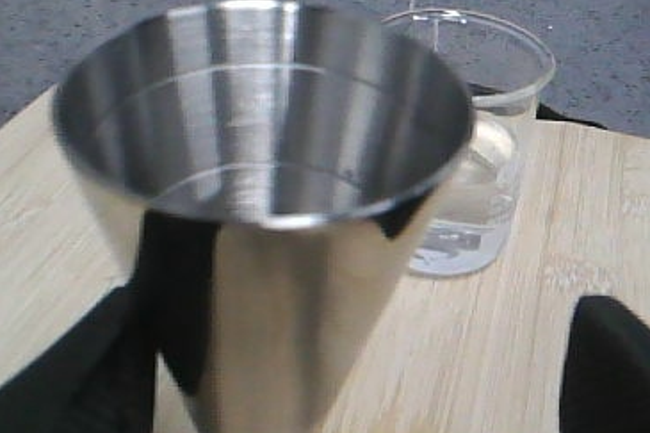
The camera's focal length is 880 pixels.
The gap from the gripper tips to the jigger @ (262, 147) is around 31 mm.
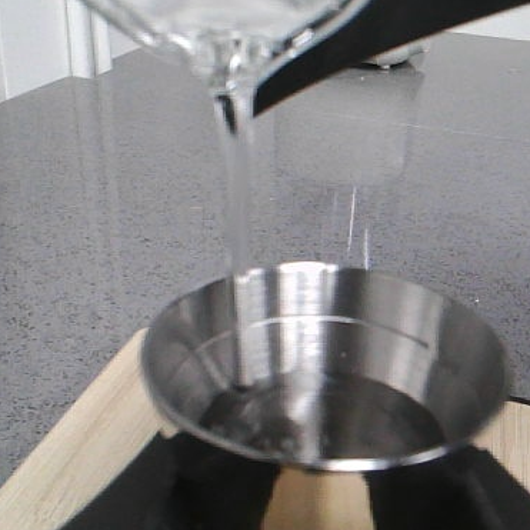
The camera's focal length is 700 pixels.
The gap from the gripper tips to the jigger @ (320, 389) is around 13 mm.
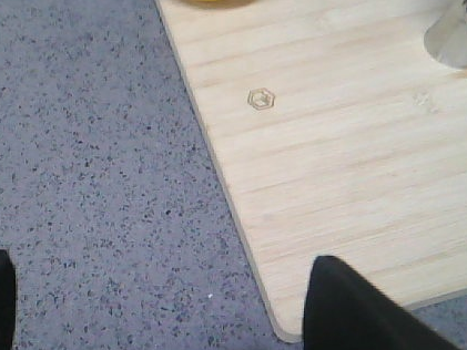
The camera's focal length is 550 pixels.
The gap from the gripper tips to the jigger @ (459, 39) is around 306 mm.
